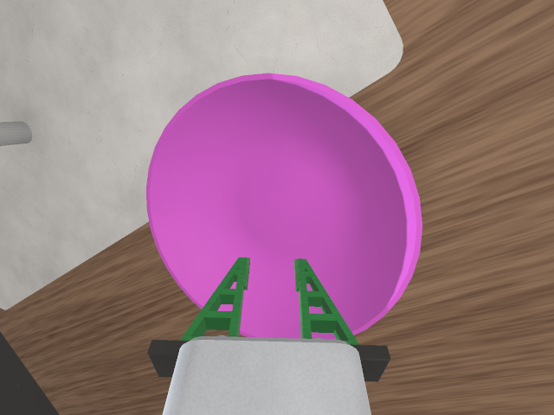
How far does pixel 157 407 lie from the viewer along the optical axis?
372mm

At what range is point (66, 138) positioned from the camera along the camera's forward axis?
0.287 m

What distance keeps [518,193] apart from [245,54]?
0.199 meters

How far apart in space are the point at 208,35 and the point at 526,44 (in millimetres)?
195

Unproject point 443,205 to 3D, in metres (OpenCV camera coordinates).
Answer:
(0.111, -0.001, 0.203)

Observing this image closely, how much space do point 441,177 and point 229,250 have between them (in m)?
0.166

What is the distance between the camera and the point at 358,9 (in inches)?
7.24

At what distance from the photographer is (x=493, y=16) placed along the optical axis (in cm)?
16.6

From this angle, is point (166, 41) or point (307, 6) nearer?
point (307, 6)

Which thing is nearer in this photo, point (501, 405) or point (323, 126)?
point (323, 126)

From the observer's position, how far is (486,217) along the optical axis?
197 millimetres

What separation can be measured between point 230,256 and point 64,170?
0.634 feet

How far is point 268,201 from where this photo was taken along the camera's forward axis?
0.237 metres

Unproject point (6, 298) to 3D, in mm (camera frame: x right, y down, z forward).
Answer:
(-358, 121, 403)

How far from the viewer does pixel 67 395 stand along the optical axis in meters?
0.431

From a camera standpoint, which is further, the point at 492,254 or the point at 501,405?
the point at 501,405

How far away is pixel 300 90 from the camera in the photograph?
17.1 centimetres
